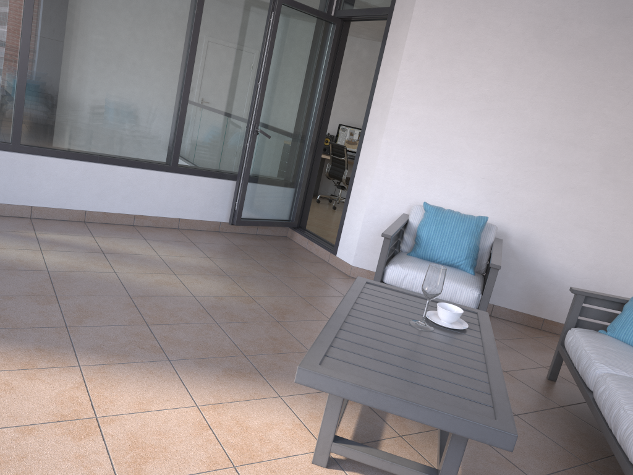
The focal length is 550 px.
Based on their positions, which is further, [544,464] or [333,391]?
[544,464]

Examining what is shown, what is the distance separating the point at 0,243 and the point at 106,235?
2.71 ft

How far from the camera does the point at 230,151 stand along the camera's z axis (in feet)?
16.7

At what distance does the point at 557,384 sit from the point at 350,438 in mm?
1719

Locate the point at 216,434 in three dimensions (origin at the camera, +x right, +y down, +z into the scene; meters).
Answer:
(-0.39, 0.77, 2.13)

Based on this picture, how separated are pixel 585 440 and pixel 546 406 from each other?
0.99 ft

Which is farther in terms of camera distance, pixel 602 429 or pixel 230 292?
pixel 230 292

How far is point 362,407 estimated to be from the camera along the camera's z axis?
2581 millimetres

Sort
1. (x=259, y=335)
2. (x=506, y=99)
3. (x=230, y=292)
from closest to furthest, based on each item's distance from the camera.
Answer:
(x=259, y=335) < (x=230, y=292) < (x=506, y=99)

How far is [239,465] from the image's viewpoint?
78.2 inches

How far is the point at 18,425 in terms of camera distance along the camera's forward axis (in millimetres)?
1934

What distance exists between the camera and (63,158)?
14.3 feet

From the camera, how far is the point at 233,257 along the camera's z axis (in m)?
4.50

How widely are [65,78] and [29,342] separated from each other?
2507mm

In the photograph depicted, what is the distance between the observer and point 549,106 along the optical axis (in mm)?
4118

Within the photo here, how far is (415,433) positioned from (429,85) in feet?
9.18

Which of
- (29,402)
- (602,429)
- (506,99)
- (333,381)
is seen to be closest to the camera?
(333,381)

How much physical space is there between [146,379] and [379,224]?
2.60m

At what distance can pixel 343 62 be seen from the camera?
9146 millimetres

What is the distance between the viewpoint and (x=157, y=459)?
192 cm

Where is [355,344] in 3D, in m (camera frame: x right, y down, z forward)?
(0.15, 0.41, 2.09)

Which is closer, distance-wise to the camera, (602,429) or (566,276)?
(602,429)

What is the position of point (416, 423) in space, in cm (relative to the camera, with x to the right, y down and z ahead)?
(47, 86, 255)
